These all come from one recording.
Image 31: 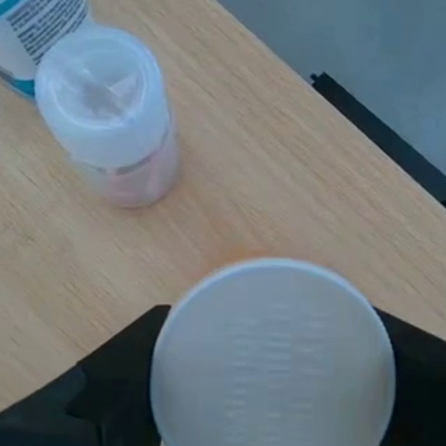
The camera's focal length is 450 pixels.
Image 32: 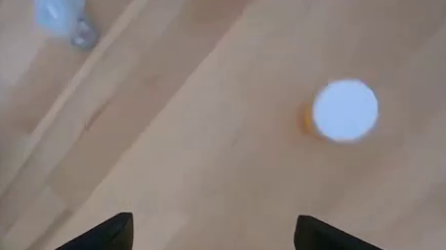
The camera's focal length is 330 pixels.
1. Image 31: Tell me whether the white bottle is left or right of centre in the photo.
left
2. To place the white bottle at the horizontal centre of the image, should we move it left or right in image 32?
right
